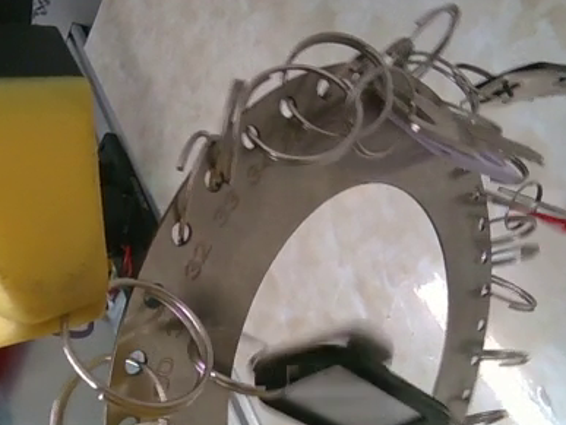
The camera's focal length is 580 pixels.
### Can you see whether the keys at [527, 76] or the surface at [97, 209] is farther from the camera?
A) the keys at [527, 76]
B) the surface at [97, 209]
A

### Which is the far one, the surface at [487, 69] or the surface at [110, 12]?
A) the surface at [110, 12]
B) the surface at [487, 69]
A

### Okay, the surface at [94, 10] versus the surface at [335, 278]: which one's closer to the camera?
A) the surface at [335, 278]
B) the surface at [94, 10]
A

### How far from the camera would you say the surface at [70, 292] is?
A) 150 millimetres
B) 79 millimetres
B

### How far away from the viewer does the surface at [16, 267] sit?
A) 75 millimetres
B) 34 millimetres
A

### Distance from the surface at [94, 10] to the keys at [527, 76]?
A) 1205 millimetres
B) 587 millimetres
C) 286 millimetres
D) 2473 millimetres
B

### how far apart the surface at [97, 209] and the surface at [335, 278]
A) 358 millimetres
B) 254 millimetres
C) 505 millimetres
D) 712 millimetres
B

